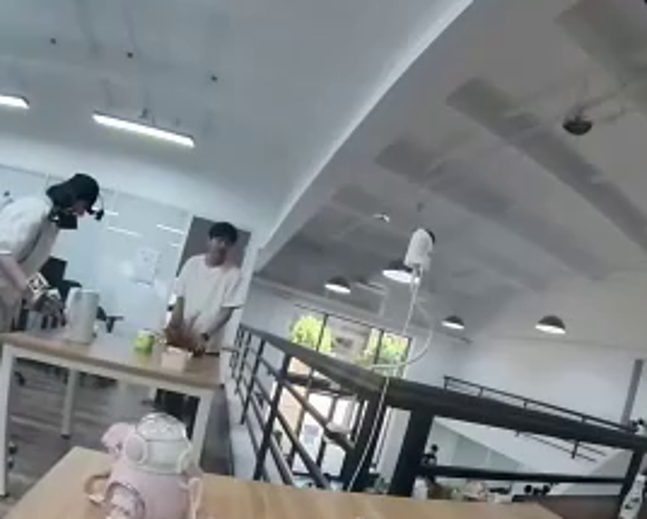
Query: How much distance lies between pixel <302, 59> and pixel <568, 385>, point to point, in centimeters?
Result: Taking depth into account, pixel <302, 59> and pixel <568, 385> are 563.7 centimeters apart.
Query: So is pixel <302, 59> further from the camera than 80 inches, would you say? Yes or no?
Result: Yes.
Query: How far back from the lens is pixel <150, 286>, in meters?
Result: Measured from the camera, pixel <150, 286> is 4.651 meters away.
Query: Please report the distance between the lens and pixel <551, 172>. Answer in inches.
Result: The z-distance from the camera to pixel <551, 172> is 145.6 inches.
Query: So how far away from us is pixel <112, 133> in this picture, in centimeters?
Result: In camera coordinates, pixel <112, 133> has a depth of 484.3 centimeters.
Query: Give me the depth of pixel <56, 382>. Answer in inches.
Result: Relative to the camera, pixel <56, 382> sits at a depth of 127.4 inches.
